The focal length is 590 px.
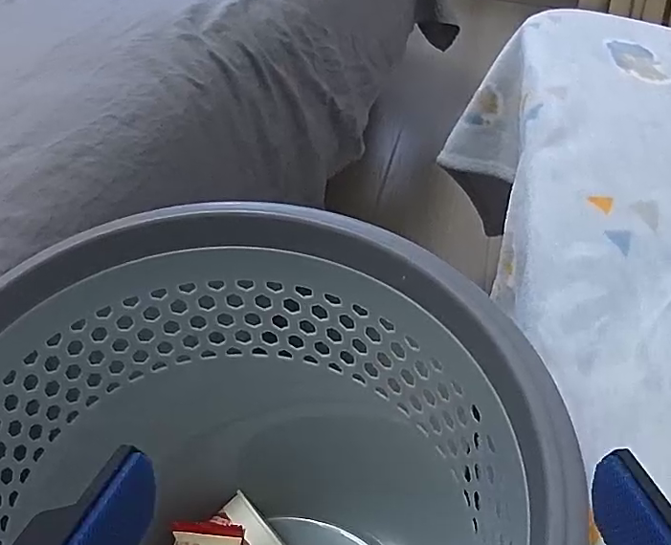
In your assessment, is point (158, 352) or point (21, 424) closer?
point (21, 424)

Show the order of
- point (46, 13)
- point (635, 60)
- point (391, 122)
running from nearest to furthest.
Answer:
point (635, 60) < point (46, 13) < point (391, 122)

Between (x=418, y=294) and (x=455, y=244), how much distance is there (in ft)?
2.484

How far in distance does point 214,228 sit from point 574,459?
0.590 feet

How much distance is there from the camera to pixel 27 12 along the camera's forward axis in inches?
20.43

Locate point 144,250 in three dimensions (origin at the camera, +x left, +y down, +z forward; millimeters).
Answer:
(89, -10, 265)

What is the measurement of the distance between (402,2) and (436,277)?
848 millimetres

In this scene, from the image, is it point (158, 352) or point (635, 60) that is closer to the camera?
point (158, 352)

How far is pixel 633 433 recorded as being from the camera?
0.188m

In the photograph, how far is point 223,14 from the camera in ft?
1.535

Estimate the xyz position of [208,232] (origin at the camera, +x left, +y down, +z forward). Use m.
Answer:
(0.058, -0.018, 0.264)

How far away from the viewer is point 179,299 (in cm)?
28.4

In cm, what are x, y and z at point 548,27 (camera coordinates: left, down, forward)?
(-19.0, -22.5, 47.5)

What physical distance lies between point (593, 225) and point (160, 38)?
34.3 cm

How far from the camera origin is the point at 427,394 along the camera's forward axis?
0.254 m

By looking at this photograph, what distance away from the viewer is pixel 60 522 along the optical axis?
0.269ft

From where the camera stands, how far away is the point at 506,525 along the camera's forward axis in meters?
0.178

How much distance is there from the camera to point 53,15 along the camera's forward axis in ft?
1.616

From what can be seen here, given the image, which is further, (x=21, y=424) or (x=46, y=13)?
(x=46, y=13)

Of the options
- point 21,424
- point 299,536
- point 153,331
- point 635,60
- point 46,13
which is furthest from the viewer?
point 46,13

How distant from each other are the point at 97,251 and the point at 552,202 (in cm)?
22.5

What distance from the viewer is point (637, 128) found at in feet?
1.122

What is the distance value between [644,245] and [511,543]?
0.166 m
